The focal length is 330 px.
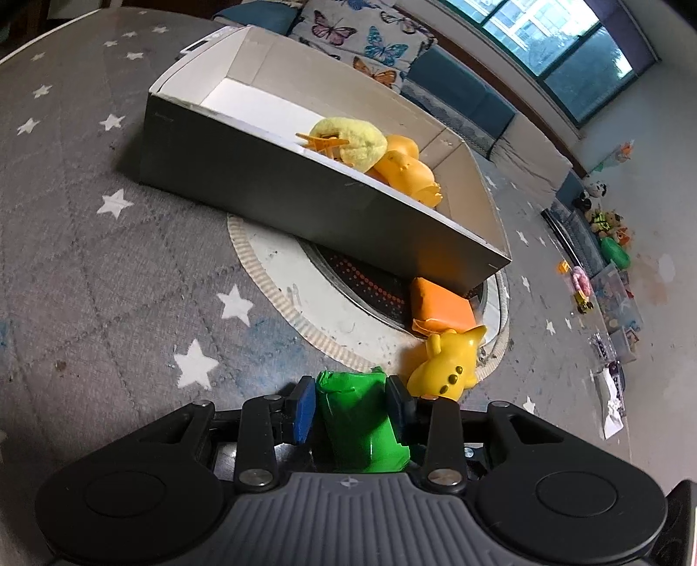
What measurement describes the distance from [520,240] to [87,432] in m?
0.538

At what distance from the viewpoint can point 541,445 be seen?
0.064 meters

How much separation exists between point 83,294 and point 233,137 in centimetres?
11.5

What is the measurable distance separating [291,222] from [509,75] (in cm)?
261.2

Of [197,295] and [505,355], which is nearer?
[197,295]

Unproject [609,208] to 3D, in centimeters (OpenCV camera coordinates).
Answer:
(193.8, -73.5, 176.9)

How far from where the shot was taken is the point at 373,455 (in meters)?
0.139

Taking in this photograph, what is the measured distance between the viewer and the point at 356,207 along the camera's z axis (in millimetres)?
189

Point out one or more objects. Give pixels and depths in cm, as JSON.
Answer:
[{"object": "green packet", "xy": [361, 428], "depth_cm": 14.3}]

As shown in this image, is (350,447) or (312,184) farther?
(312,184)

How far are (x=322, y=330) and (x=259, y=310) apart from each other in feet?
0.134

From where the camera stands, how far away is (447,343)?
0.204m

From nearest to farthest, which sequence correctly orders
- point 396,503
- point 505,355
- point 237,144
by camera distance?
point 396,503, point 237,144, point 505,355

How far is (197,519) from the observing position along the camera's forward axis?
0.146 ft

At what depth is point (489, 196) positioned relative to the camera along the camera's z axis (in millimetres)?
280

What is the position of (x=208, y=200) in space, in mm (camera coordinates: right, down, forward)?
(-92, -68, 187)

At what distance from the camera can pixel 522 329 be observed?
325 mm

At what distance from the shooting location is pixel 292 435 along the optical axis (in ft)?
0.336
